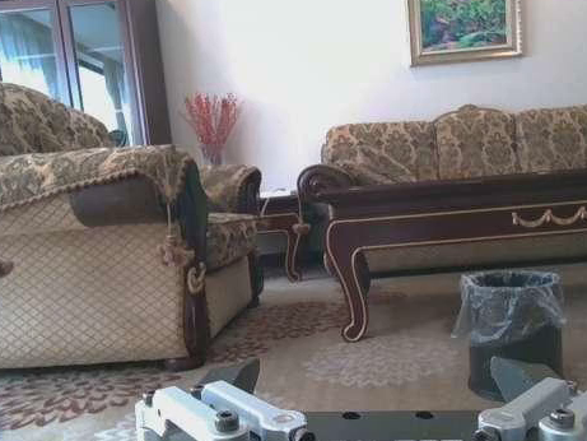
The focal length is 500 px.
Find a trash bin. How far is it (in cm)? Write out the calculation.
Location: (511, 315)
Edge pixels: (452, 335), (560, 335)
Size in the image = 560 - 452 = 108 px
Real size ≈ 23.3 cm
Depth = focal length · real size / size in the image = 500 · 23.3 / 108 = 107.9 cm
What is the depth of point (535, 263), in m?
2.726
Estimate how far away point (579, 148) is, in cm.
324.7
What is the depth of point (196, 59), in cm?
361.0
